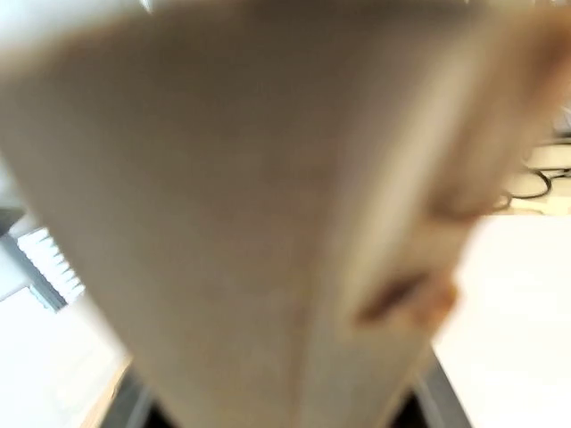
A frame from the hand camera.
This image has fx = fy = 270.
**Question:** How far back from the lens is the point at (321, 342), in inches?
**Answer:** Approx. 2.5 in

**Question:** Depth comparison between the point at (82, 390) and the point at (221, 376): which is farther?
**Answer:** The point at (82, 390)

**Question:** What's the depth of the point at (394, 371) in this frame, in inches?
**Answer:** Approx. 2.4 in

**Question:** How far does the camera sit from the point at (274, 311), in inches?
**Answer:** Approx. 2.6 in

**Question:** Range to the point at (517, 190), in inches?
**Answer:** Approx. 15.4 in

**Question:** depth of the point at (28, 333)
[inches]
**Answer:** Approx. 15.6 in

